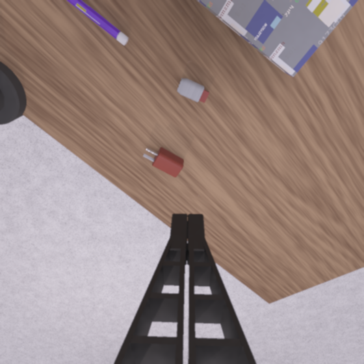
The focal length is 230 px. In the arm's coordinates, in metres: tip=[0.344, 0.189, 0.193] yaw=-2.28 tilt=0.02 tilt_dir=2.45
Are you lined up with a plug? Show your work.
Plug: pixel (192, 90)
Going straight down, the gripper lands at: (189, 96)
Offset right in the image ~ 0.004 m
Offset up in the image ~ 0.009 m
Image right, in the arm's axes = (cos(yaw), sin(yaw)) = (cos(-2.28), sin(-2.28)) = (-0.651, -0.759)
Image up, in the arm's axes = (-sin(yaw), cos(yaw)) = (0.759, -0.651)
Move = offset right * image right + offset up * image up = 0.004 * (-0.651, -0.759) + 0.009 * (0.759, -0.651) = (0.004, -0.009) m
Target = tip + move = (0.344, 0.189) + (0.004, -0.009) = (0.348, 0.180) m
Distance to move = sqrt(0.004**2 + (-0.009)**2) = 0.010 m
Lined up (within 0.02 m)? 0.010 < 0.02, so yes
